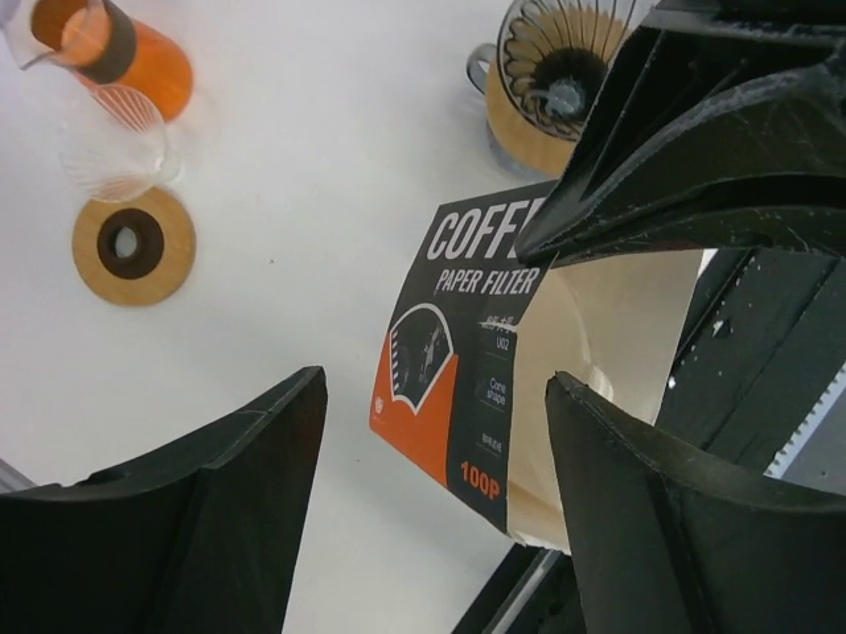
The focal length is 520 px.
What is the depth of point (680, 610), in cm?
7.0
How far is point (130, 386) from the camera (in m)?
0.507
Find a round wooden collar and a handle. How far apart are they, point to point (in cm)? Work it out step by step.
Round wooden collar: at (142, 278), depth ~ 49.3 cm
Handle: at (480, 56), depth ~ 45.3 cm
Gap in the image plane ~ 37.5 cm
Depth gap = 49.3 - 45.3 = 4.0 cm
Straight-line distance = sqrt(gap in the image plane**2 + depth gap**2) = sqrt(37.5**2 + 4.0**2) = 37.7 cm
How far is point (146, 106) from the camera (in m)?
0.459
